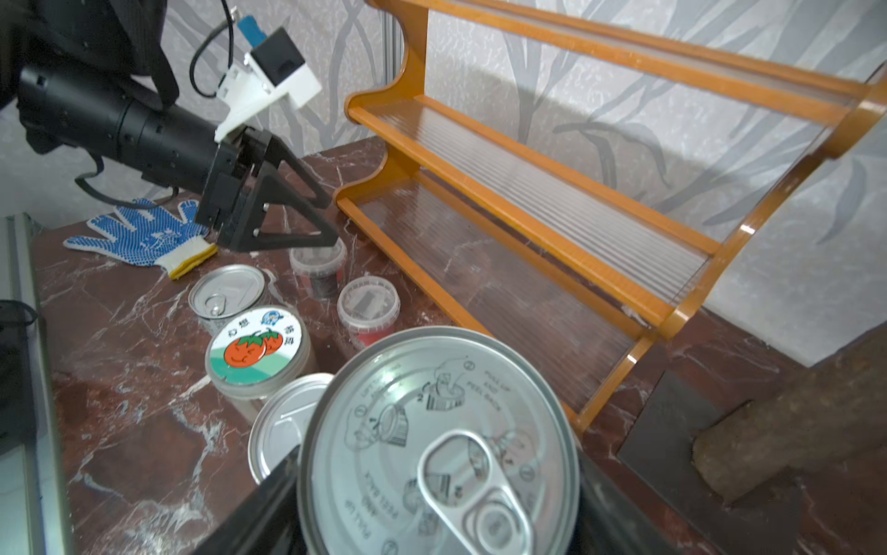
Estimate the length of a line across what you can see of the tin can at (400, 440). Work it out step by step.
Actual size ≈ 7.6 cm
Opposite edges: (304, 440), (574, 440)
Size in the image = 574 - 304 = 270 px
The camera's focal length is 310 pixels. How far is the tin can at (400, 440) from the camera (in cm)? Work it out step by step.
Distance = focal length * actual size / size in the image = 310 * 7.6 / 270 = 8.7 cm
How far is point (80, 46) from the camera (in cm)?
18.9
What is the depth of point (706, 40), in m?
0.397
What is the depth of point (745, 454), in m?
0.274
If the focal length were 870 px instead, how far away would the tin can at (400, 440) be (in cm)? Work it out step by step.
Distance = focal length * actual size / size in the image = 870 * 7.6 / 270 = 24.5 cm
